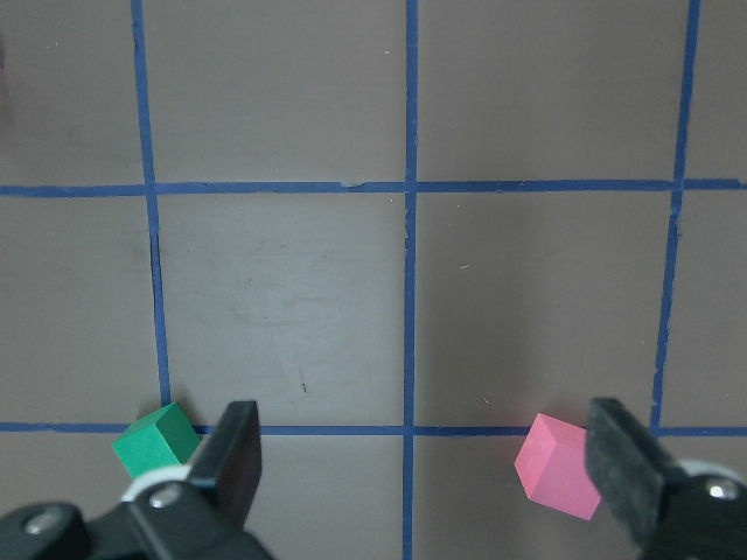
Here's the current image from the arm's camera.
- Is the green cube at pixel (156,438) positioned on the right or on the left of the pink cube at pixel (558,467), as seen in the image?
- left
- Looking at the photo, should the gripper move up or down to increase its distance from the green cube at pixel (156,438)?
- up
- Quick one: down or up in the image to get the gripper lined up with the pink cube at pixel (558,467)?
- down
